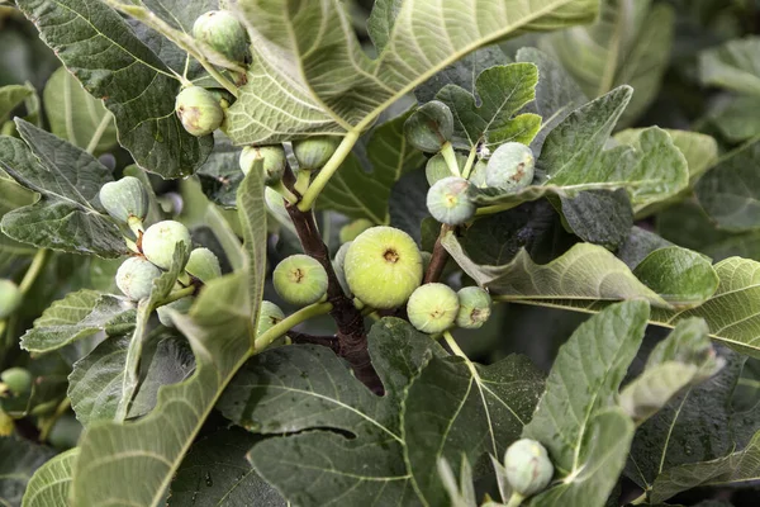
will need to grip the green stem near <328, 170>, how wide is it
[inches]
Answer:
0.2 inches.
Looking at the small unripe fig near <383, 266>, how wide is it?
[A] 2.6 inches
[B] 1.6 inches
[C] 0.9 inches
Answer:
[B] 1.6 inches
